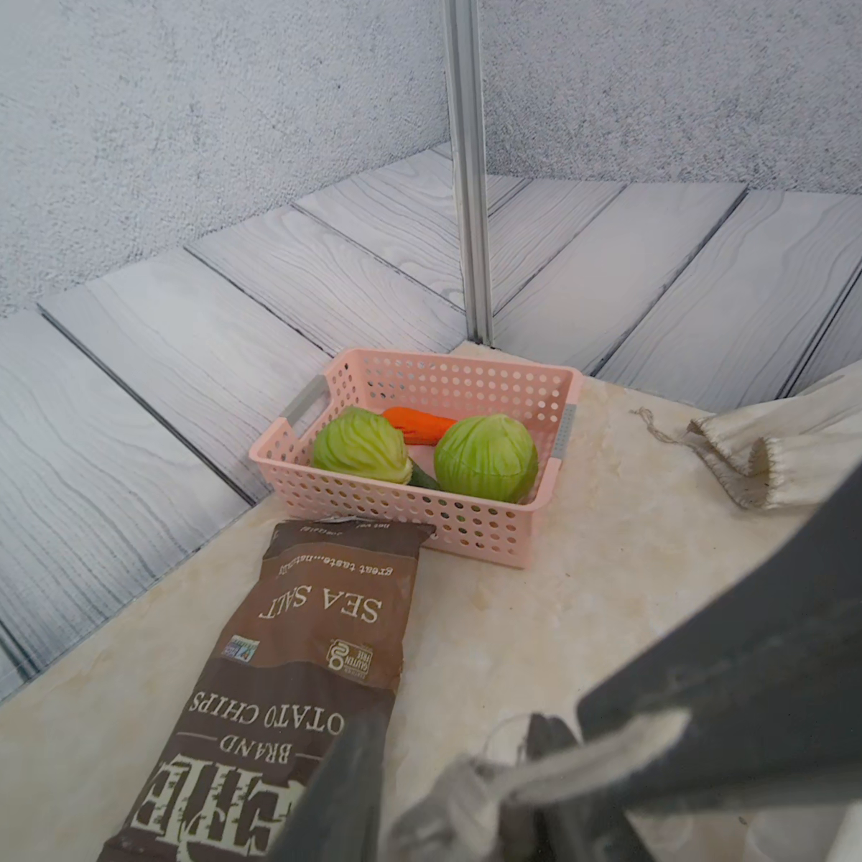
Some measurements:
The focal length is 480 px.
The remaining forward travel before the fingers are even with the chip bag at <324, 633> is 193 millimeters.
The straight-line distance between the gripper tips and the pink basket at <406, 515> is 316 millimeters.
Measured left/right from the fingertips, the chip bag at <324, 633> sits 82 millimeters to the left.
